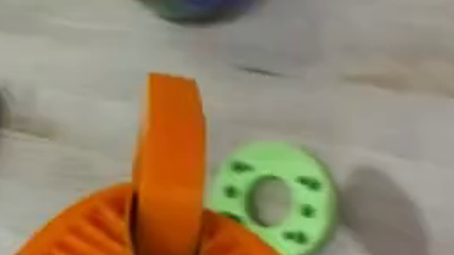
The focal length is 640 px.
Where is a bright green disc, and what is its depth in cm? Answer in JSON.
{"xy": [270, 159], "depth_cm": 46.6}
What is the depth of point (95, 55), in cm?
57.5
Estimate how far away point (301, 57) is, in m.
0.49
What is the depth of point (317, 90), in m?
0.48
